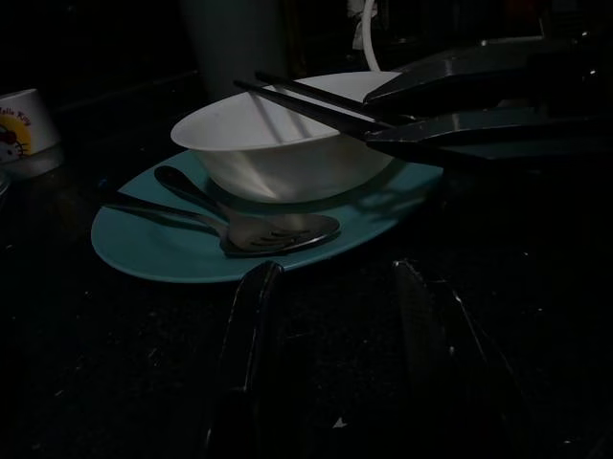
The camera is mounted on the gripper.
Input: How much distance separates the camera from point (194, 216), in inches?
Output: 8.8 in
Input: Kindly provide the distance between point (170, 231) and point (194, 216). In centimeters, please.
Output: 1.7 cm
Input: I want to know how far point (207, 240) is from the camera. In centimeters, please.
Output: 21.1 cm
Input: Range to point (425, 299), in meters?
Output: 0.086 m
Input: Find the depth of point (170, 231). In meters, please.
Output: 0.223 m
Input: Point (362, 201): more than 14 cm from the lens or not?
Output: Yes
